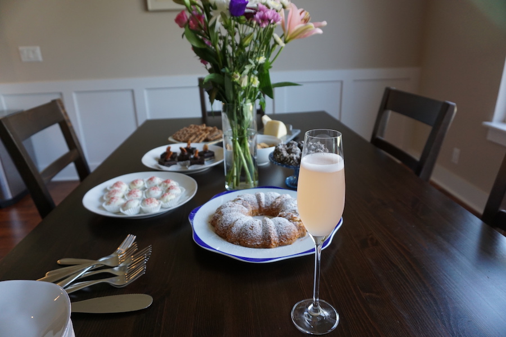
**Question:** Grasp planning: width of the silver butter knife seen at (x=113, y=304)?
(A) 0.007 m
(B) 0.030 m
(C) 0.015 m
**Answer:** B

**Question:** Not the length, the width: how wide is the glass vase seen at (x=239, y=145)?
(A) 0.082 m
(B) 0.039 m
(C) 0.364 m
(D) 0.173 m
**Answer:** A

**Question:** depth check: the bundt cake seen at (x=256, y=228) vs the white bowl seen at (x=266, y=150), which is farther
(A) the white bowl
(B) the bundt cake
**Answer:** A

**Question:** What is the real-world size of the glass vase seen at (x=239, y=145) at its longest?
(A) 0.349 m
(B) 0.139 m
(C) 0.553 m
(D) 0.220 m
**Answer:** D

